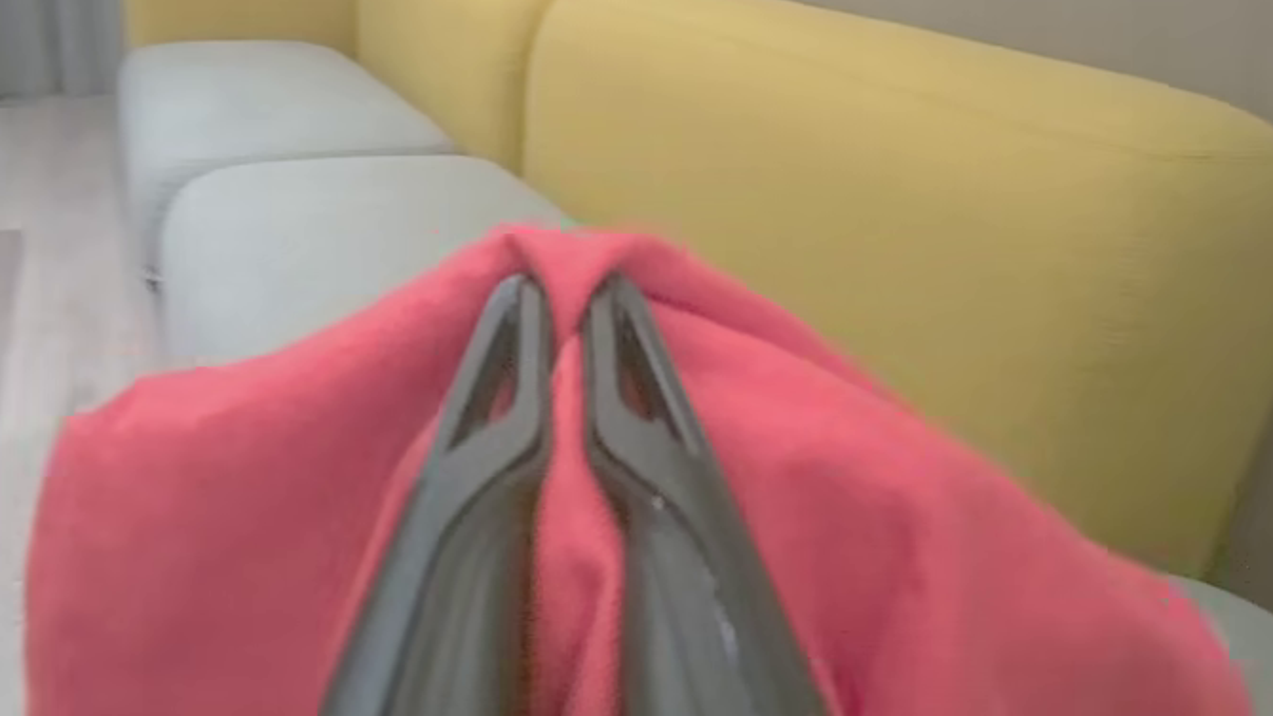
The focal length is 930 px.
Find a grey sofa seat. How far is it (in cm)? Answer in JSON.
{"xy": [295, 232], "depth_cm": 120.5}
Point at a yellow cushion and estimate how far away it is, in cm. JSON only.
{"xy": [1028, 223], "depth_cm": 77.0}
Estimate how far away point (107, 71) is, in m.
3.279
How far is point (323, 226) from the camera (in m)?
1.220
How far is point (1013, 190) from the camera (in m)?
0.783
